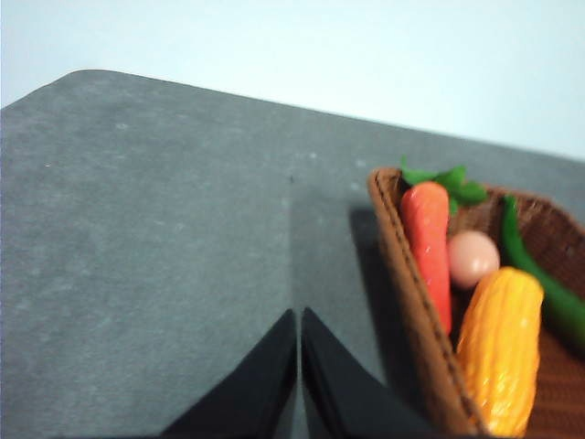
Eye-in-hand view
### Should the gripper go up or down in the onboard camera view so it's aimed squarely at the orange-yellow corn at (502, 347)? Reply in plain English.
Head down to aim at the orange-yellow corn at (502, 347).

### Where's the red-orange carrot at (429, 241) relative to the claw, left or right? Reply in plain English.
Right!

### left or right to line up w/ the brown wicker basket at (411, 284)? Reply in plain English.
Right, I think.

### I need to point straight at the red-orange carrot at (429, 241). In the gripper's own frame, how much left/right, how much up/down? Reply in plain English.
In the gripper frame, pointing the fingers straight at the red-orange carrot at (429, 241) calls for a shift of 4.0 inches to the right and 2.3 inches down.

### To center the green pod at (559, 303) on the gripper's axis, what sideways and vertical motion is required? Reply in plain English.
The alignment correction needed for the green pod at (559, 303) in the gripper frame is 7.7 inches to the right and 3.9 inches down.

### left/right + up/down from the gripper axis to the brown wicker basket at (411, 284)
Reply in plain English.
Aligning the claw with the brown wicker basket at (411, 284) in the gripper frame takes 2.7 inches to the right and 2.2 inches down.

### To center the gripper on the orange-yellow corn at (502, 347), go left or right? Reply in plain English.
Right!

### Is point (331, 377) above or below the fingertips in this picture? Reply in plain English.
In the picture, point (331, 377) is below the fingertips.

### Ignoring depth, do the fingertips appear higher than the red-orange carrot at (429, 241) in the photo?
No.

